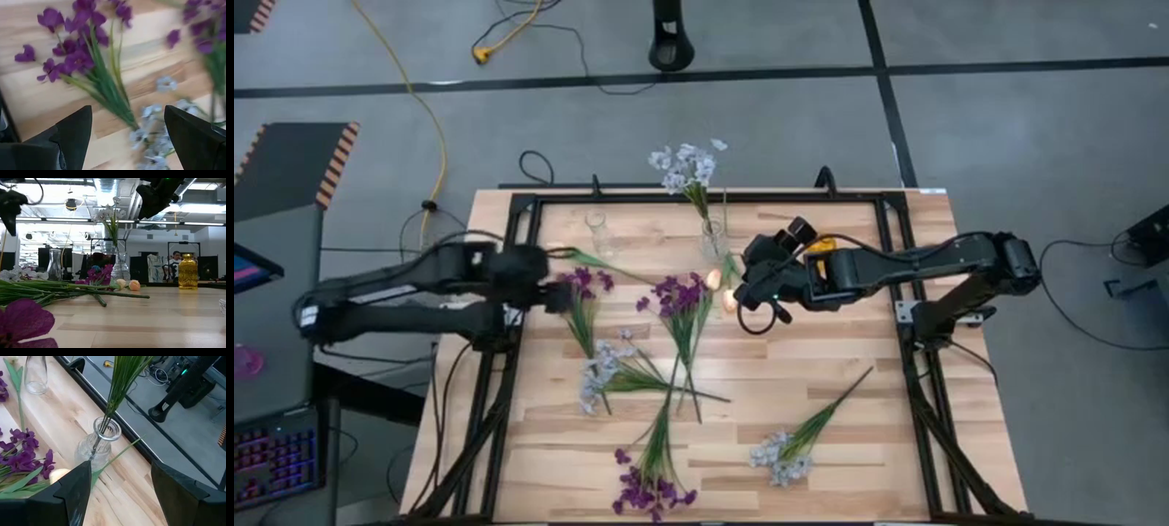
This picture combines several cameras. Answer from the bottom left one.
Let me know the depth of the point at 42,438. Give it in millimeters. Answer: Depth: 347 mm.
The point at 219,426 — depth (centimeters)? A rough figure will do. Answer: 275 cm.
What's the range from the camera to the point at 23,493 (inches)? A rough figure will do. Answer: Looks like 10 in.
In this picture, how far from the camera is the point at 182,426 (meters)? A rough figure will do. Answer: 2.27 m or so.
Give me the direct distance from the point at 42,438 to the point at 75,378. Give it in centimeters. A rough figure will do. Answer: Somewhere around 25 cm.
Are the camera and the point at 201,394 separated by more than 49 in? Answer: yes
